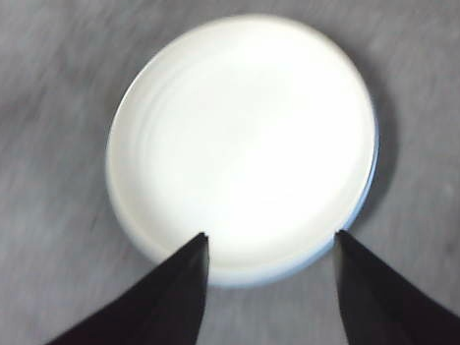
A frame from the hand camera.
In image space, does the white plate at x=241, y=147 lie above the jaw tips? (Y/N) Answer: Y
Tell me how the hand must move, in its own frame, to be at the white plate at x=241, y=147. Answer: 2.2 cm to the left / 5.9 cm down / 21.7 cm forward
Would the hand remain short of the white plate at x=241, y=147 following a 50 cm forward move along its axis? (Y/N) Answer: N
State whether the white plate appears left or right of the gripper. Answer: left
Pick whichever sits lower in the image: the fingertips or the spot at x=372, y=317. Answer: the spot at x=372, y=317
